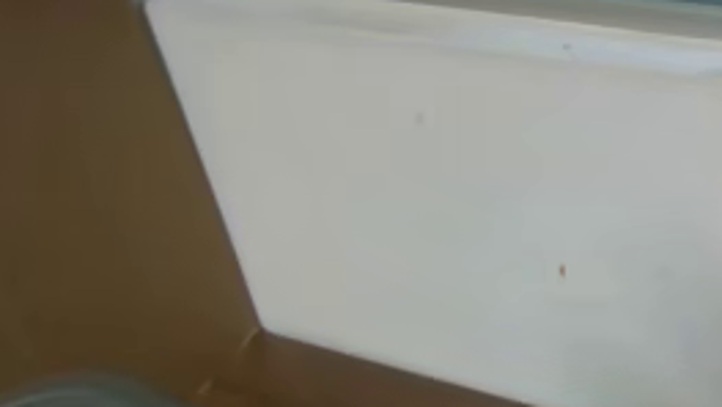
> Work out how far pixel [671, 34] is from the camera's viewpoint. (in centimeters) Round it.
approx. 54 centimeters
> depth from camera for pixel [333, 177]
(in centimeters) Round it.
approx. 77 centimeters
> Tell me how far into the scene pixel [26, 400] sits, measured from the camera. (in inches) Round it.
approx. 20 inches
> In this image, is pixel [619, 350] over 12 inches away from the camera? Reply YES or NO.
YES
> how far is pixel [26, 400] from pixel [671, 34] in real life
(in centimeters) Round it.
approx. 43 centimeters
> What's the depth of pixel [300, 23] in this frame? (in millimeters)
approx. 694 millimeters
